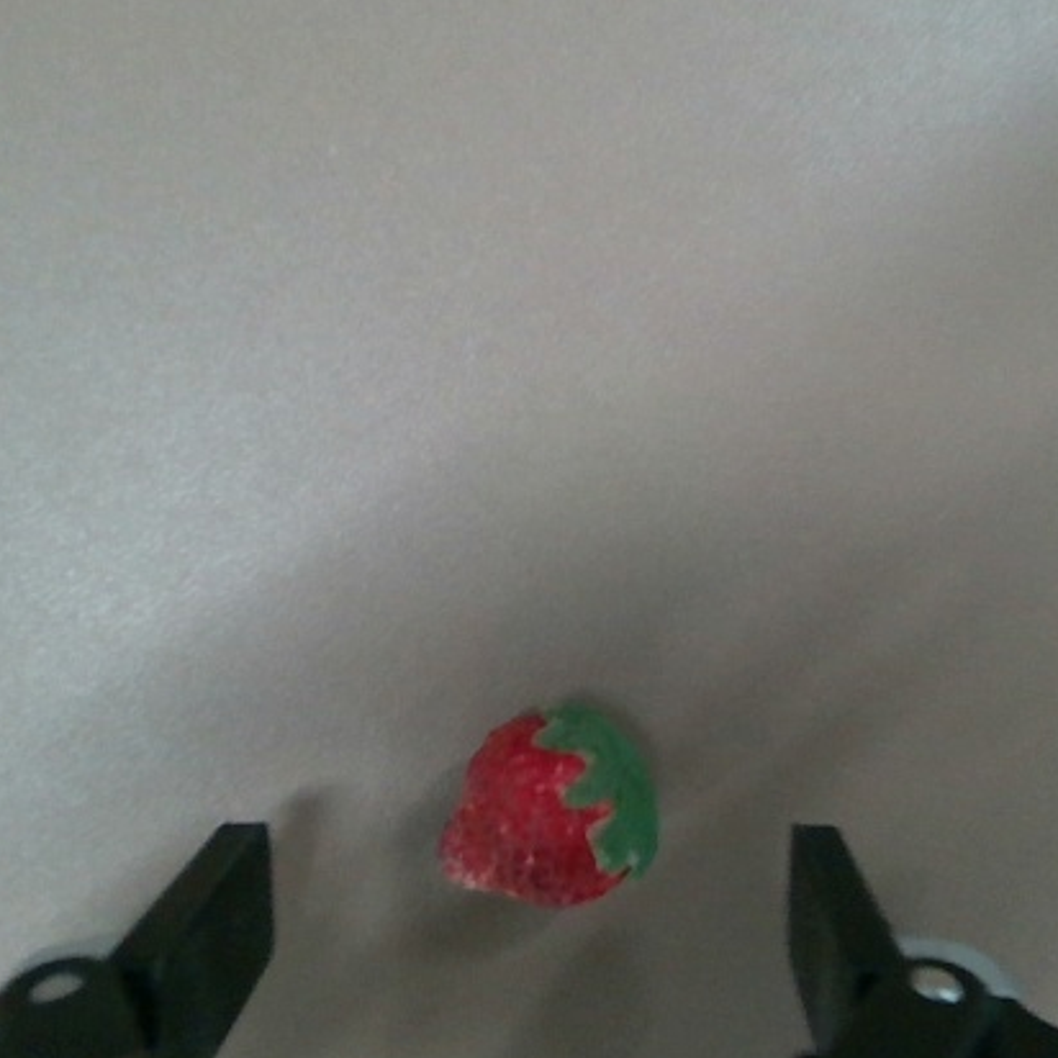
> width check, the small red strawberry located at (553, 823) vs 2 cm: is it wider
Yes.
